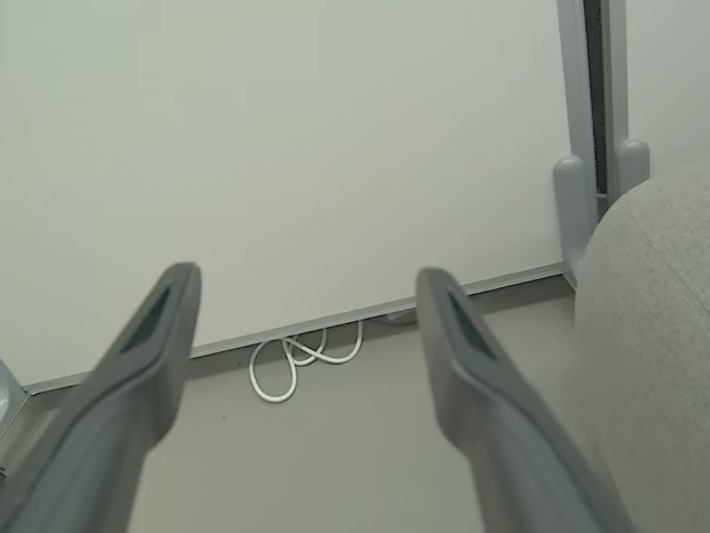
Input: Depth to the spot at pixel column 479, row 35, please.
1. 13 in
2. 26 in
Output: 2.
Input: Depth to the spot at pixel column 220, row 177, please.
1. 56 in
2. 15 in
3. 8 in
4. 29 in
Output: 4.
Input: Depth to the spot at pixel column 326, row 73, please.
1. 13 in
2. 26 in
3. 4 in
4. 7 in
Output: 2.
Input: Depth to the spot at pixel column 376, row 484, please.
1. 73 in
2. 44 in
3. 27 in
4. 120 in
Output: 3.
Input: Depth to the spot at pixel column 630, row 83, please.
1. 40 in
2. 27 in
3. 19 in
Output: 2.
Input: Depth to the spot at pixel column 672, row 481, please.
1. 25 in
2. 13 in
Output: 2.
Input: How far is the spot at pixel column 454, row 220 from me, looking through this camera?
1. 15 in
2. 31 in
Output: 2.
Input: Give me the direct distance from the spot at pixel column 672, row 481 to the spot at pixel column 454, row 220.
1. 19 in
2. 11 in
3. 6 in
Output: 1.
